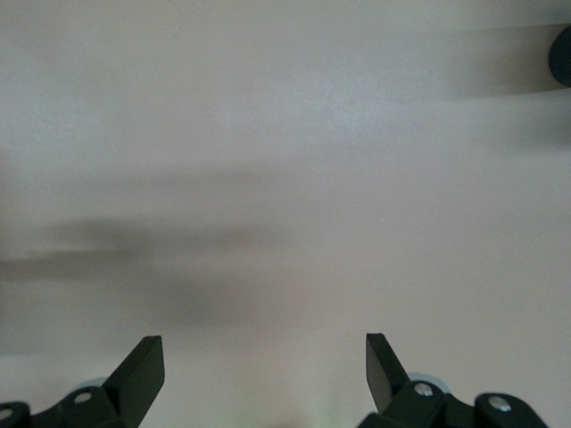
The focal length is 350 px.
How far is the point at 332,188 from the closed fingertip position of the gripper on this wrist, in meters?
0.44

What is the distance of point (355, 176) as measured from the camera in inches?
22.88

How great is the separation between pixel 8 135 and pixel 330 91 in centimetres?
53.7

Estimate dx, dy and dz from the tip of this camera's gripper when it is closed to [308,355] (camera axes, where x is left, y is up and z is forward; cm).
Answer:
(-5.0, -21.0, 49.8)

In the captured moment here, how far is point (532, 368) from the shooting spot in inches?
26.19

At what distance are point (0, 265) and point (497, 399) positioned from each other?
2.585ft

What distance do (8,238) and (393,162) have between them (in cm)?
68.9

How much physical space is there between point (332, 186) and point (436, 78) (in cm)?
23.7

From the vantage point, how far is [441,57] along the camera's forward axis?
0.54 metres

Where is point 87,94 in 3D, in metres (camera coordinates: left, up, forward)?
(0.323, 0.197, 0.553)

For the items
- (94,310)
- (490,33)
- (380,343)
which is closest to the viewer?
(380,343)

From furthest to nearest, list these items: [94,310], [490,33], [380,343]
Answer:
1. [94,310]
2. [490,33]
3. [380,343]

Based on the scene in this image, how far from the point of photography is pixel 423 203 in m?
0.59

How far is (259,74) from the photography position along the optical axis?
1.787 ft

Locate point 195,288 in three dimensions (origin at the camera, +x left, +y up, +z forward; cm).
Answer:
(16.8, -13.4, 63.1)

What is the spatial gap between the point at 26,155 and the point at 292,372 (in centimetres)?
61.5

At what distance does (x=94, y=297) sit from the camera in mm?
638

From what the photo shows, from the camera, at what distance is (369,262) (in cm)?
61.6

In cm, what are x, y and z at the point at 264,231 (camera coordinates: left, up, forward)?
(4.1, -2.8, 60.5)

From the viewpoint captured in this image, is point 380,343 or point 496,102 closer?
point 380,343

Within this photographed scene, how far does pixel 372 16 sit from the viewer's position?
20.62 inches

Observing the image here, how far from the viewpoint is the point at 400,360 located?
664 mm

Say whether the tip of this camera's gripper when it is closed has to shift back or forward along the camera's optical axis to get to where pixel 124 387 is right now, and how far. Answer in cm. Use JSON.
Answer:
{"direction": "back", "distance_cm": 4.8}

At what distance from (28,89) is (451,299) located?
2.656 ft

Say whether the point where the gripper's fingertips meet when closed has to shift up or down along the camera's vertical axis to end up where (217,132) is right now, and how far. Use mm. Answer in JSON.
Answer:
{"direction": "up", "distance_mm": 196}

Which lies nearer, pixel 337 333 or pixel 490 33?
pixel 490 33
